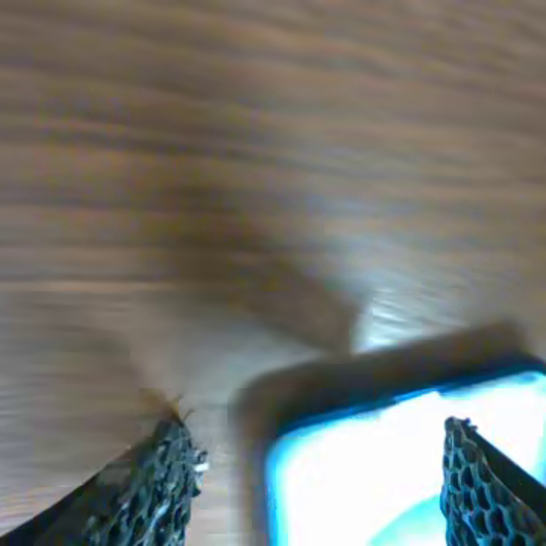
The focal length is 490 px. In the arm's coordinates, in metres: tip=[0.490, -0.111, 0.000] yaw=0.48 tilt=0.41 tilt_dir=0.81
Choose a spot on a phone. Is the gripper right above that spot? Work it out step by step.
Phone: pixel (357, 460)
Going straight down, the gripper lands at: (314, 436)
Gap right in the picture ≈ 0.010 m
Gap up in the picture ≈ -0.009 m
Picture right, in the arm's axes = (cos(yaw), sin(yaw)) = (cos(0.48), sin(0.48)) = (0.887, 0.462)
Picture up, in the arm's axes = (-sin(yaw), cos(yaw)) = (-0.462, 0.887)
Move = gap right × picture right + gap up × picture up = 0.010 × (0.887, 0.462) + (-0.009) × (-0.462, 0.887) = (0.013, -0.003) m
New position = tip + move = (0.490, -0.111) + (0.013, -0.003) = (0.503, -0.114) m
Distance to move = √(0.013² + (-0.003)²) = 0.013 m
Lined up (within 0.02 m)? 0.013 < 0.02, so yes
